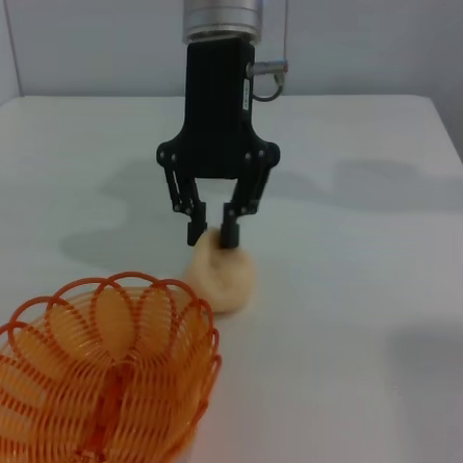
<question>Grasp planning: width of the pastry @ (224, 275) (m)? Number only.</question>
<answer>0.050</answer>
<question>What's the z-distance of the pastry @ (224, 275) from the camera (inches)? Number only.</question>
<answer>17.1</answer>
